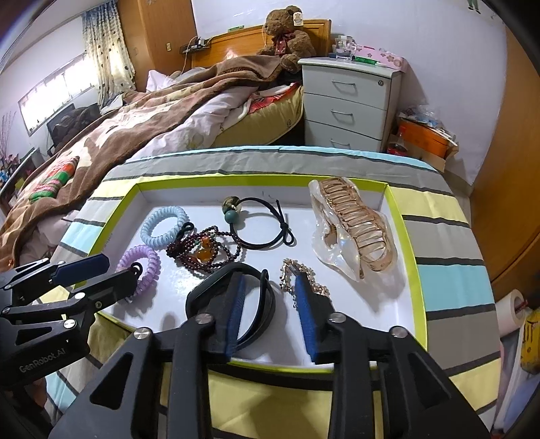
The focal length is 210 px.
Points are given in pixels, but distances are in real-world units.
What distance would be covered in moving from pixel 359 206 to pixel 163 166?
0.944ft

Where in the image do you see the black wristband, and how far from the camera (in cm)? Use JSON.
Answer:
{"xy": [260, 314], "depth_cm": 12.2}

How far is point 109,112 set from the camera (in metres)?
1.199

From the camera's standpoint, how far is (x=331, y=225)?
161 millimetres

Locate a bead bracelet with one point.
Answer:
(203, 250)

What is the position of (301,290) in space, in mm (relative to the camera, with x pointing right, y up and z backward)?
(17, -33, -105)

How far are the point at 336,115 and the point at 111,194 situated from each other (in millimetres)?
867

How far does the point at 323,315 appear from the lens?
3.21 inches

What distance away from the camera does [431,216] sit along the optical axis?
17.5 centimetres

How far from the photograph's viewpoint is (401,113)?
809 millimetres

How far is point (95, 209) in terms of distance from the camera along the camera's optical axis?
24.9cm

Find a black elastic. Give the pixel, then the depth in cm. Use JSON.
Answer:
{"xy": [260, 223], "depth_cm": 19.0}

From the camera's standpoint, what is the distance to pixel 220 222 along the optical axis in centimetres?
19.5

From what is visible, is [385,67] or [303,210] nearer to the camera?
[303,210]

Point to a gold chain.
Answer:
[286, 276]

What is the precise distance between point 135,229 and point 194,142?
16.83 inches

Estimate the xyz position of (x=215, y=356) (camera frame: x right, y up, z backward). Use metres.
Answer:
(-0.020, -0.047, -0.064)

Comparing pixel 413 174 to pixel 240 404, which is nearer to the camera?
pixel 240 404

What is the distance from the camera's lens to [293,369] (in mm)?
87

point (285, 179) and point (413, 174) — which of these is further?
point (413, 174)

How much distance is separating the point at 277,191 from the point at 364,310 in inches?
5.03
